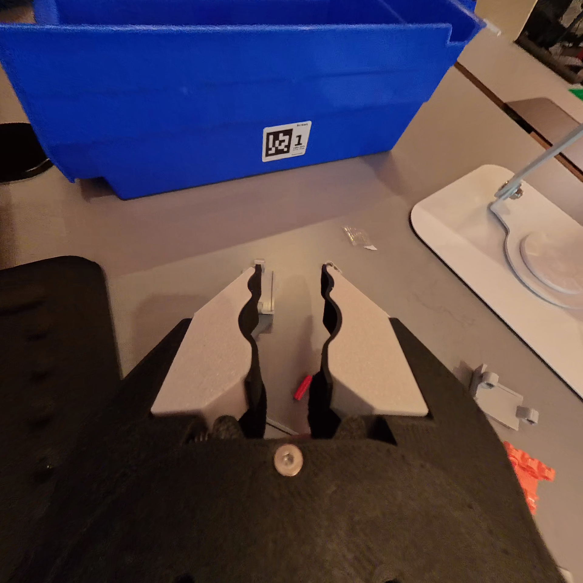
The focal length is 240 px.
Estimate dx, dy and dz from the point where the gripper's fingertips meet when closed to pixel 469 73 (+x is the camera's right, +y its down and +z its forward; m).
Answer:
(0.270, -0.316, 0.219)

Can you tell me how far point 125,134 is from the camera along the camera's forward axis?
0.146 metres

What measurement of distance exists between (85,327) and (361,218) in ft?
0.699

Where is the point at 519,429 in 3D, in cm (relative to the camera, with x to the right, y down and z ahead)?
(14.9, 9.0, 16.1)

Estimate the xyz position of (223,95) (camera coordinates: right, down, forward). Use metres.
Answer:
(-0.041, -0.118, 0.147)

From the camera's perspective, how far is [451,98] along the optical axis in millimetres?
331

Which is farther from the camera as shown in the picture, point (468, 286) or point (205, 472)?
point (468, 286)

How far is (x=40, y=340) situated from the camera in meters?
0.127

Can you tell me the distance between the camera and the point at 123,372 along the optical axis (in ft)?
0.468

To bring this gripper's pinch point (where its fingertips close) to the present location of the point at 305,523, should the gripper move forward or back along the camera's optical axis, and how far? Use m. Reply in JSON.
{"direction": "back", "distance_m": 0.111}

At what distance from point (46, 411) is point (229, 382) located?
113mm

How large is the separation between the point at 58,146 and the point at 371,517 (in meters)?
0.212

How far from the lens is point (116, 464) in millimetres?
52

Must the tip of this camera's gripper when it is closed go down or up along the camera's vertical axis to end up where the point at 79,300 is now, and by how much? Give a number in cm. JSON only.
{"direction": "down", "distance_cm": 2.0}

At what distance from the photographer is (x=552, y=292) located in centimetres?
20.2

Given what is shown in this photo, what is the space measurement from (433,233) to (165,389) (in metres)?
0.235

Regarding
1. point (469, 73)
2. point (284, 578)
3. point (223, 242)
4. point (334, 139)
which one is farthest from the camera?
point (469, 73)

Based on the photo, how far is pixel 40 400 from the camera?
11.7cm

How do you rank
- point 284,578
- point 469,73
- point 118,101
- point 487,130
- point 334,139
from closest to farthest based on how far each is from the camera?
point 284,578 → point 118,101 → point 334,139 → point 487,130 → point 469,73

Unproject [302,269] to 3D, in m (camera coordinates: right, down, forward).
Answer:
(0.009, -0.017, 0.189)

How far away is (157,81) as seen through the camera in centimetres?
12.8

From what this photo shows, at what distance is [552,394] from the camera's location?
0.174 meters

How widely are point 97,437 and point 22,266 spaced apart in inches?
5.85

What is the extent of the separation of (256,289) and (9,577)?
143 mm

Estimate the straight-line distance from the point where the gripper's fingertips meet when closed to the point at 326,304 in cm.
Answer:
5.2

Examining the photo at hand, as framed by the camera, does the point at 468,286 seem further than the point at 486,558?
Yes
